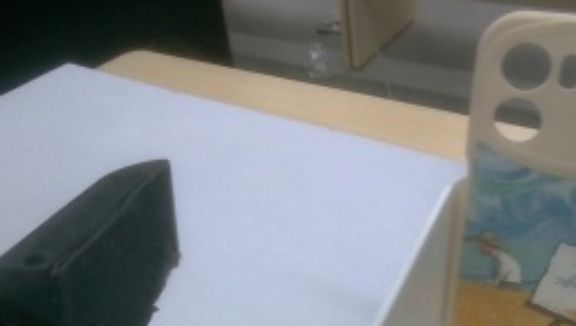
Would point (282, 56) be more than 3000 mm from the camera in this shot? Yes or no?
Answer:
no
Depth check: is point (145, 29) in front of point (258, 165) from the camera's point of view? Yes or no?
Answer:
no
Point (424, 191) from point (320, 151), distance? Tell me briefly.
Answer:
The distance is about 102 mm.
